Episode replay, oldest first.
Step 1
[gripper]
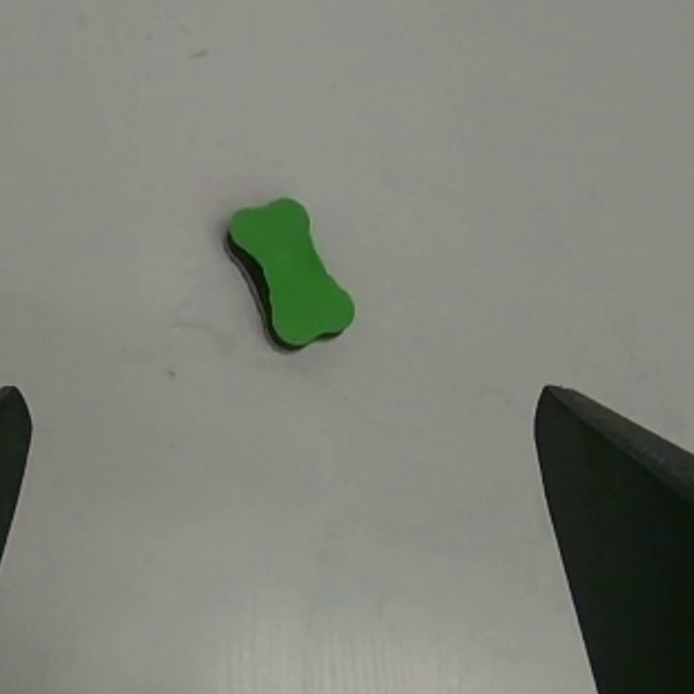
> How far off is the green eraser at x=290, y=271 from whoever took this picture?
412 mm
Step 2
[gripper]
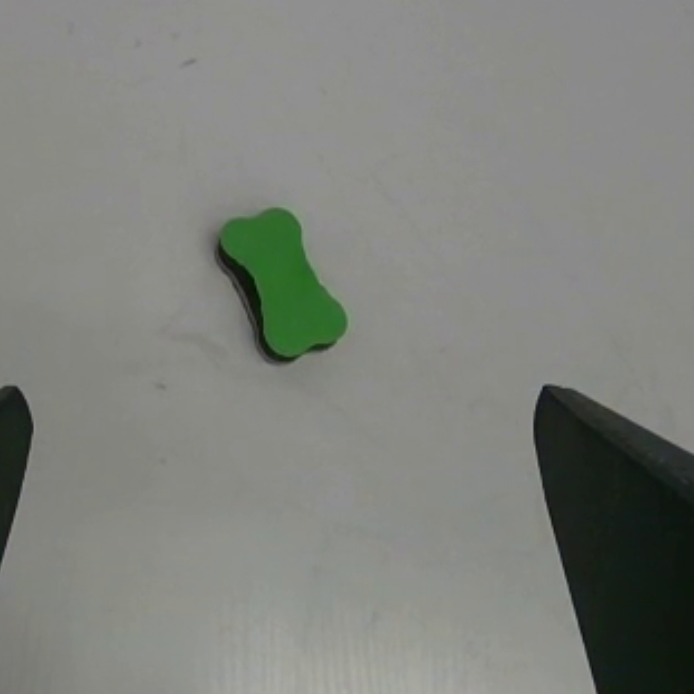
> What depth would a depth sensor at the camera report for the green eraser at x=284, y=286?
409 mm
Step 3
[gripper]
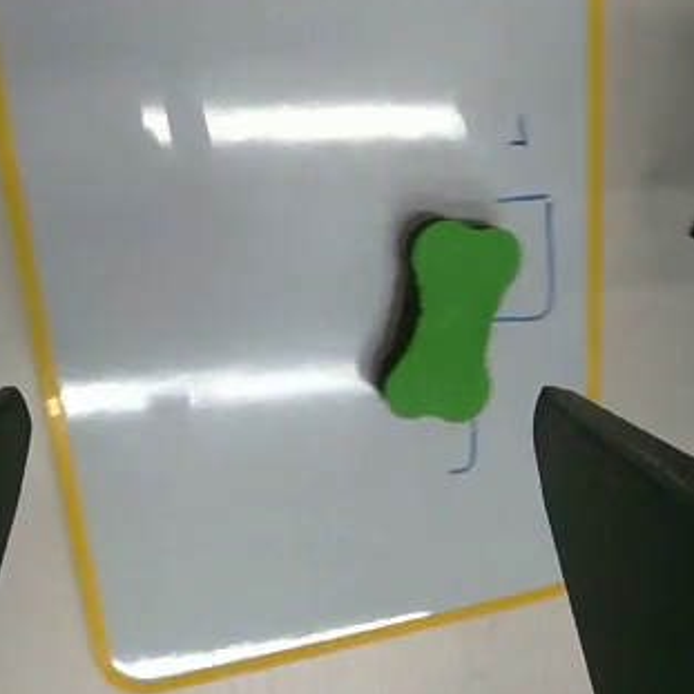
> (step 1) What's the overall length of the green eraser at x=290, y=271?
73 mm
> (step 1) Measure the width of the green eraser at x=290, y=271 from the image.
35 mm
